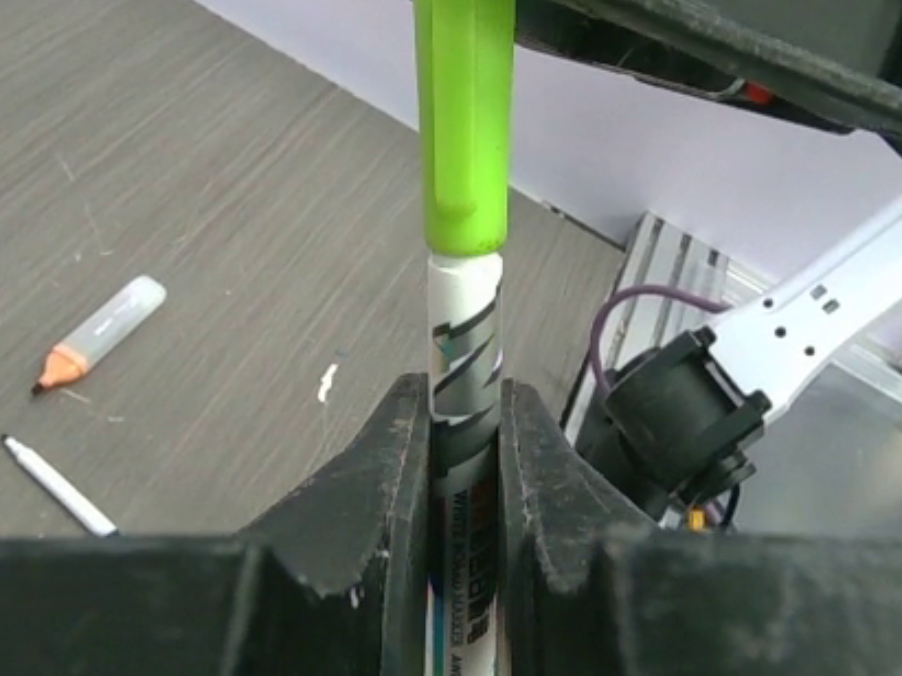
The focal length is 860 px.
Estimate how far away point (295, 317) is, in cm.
58.7
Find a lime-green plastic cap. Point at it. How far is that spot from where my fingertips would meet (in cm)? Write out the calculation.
Where the fingertips would meet: at (456, 396), depth ≈ 14.9 cm
Lime-green plastic cap: at (461, 7), depth ≈ 9.4 cm
Forward = object depth − fingertip depth = 9.4 − 14.9 = -5.5 cm
Right of the fingertips ≈ 0.1 cm
Down from the fingertips ≈ -4.9 cm
Total distance = √(forward² + right² + down²) = √((-5.5)² + 0.1² + (-4.9)²) = 7.4 cm
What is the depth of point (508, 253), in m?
0.708
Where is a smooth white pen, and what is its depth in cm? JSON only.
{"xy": [27, 457], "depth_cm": 45.5}
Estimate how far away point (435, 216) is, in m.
0.108
